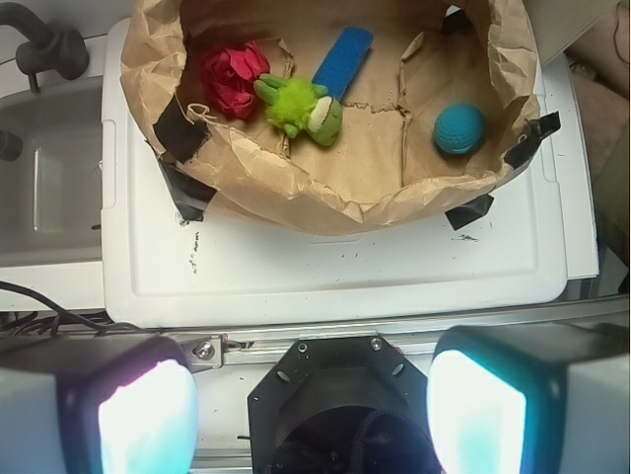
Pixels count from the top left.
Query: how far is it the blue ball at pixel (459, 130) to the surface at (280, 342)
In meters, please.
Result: ~0.225 meters.
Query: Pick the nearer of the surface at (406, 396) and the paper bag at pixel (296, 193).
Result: The paper bag at pixel (296, 193).
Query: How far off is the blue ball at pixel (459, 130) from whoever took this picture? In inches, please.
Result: ~9.9 inches.
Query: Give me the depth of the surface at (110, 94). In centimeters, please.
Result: ~29.8 centimeters.
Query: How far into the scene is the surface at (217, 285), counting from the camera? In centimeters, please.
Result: ~28.2 centimeters.
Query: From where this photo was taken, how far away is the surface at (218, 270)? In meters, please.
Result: ~0.283 meters.
